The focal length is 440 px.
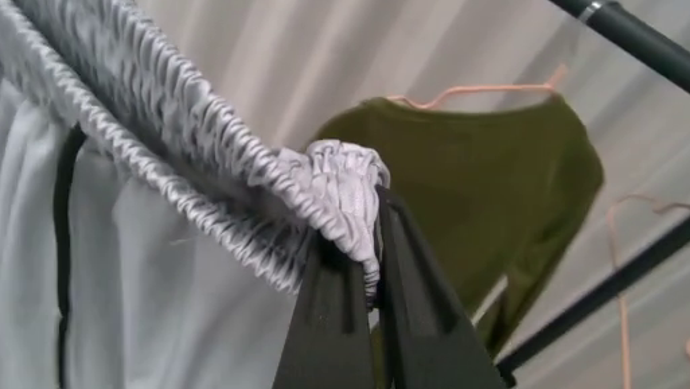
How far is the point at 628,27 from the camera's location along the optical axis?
39.4 cm

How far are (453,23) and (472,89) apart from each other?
0.524 ft

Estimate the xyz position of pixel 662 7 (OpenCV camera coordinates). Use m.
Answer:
(0.630, -0.372, 0.895)

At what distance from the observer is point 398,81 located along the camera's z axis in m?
1.149

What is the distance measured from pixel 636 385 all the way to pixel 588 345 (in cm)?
18.0

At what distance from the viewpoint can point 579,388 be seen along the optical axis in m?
1.287

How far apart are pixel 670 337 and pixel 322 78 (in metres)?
1.147

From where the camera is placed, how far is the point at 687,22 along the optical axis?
2.927 ft

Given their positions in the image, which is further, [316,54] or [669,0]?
[316,54]

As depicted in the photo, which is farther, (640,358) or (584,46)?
(640,358)

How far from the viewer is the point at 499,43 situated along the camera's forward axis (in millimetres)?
1023

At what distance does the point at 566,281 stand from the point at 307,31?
38.21 inches

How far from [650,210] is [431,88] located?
59.1 centimetres

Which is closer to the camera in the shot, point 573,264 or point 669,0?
point 669,0

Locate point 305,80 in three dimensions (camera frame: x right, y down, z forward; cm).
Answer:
(-11.3, -32.7, 125.3)

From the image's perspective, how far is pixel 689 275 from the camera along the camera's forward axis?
106.1cm

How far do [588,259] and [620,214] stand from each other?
0.453 feet

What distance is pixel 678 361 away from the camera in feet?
3.781

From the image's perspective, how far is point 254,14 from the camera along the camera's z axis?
4.049 feet

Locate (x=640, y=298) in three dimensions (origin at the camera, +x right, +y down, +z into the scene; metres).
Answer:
(0.749, 0.263, 1.114)

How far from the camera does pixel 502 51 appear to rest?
1.027m
